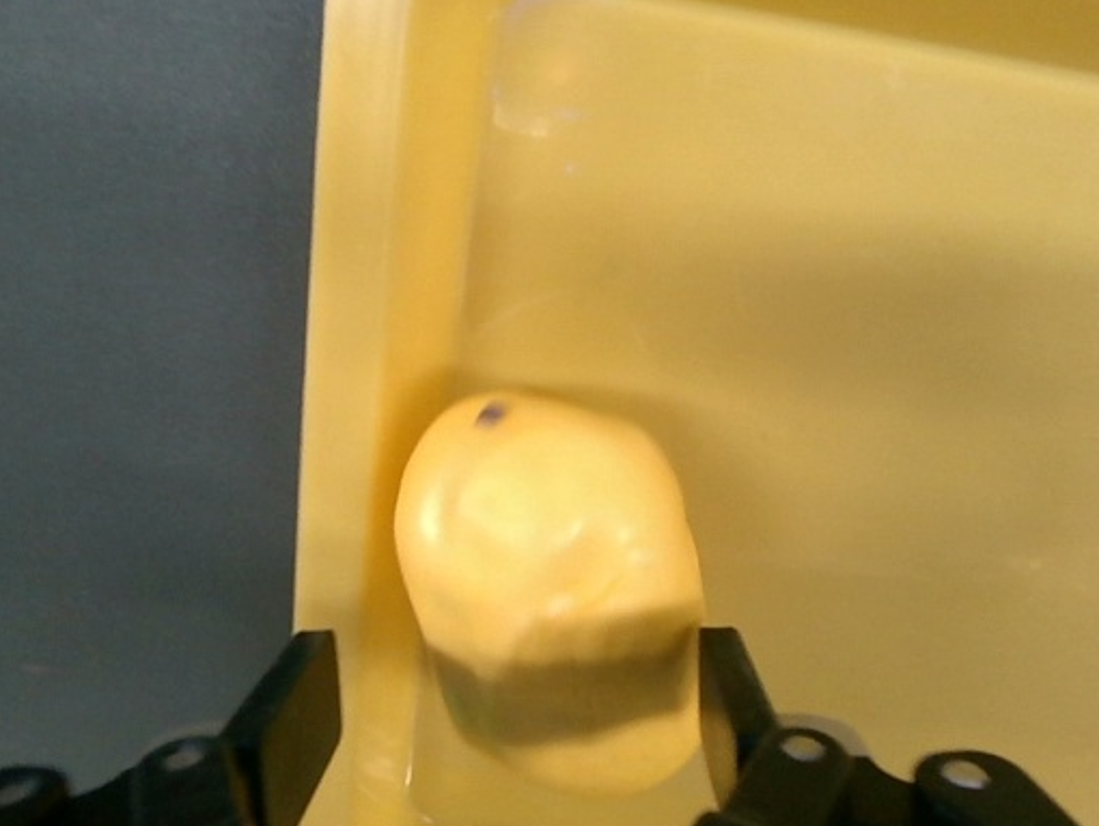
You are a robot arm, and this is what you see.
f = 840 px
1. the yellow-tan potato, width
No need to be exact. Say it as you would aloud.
six centimetres
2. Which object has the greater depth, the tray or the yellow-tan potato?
the tray
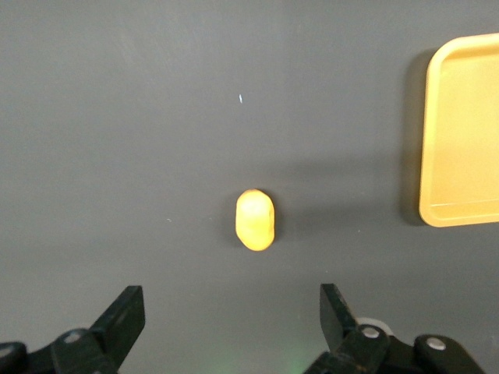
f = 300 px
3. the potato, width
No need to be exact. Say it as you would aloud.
six centimetres
